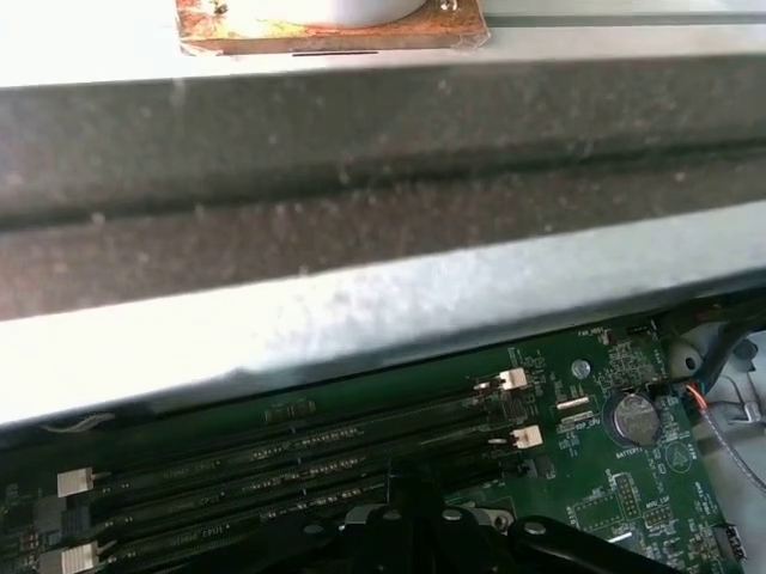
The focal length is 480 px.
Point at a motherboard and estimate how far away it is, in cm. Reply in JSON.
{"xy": [563, 427], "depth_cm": 18.8}
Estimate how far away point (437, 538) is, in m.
0.10
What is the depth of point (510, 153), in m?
0.03
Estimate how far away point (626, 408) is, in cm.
18.9
